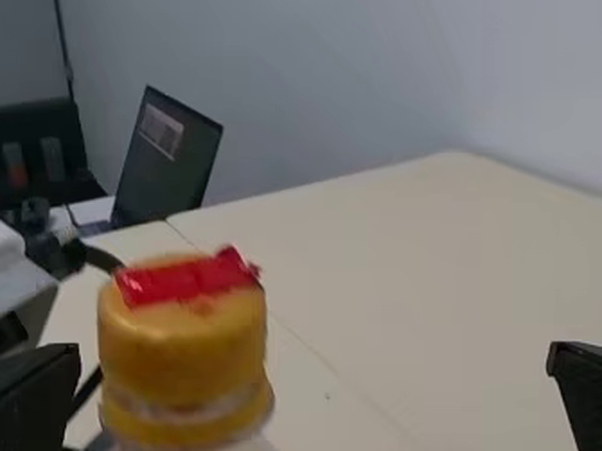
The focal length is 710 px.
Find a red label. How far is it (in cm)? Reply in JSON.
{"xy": [218, 274], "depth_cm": 11.8}
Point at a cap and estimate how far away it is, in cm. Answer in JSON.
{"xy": [182, 315], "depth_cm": 10.8}
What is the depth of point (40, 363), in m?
0.091
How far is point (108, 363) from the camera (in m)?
0.112
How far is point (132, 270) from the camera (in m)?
0.118
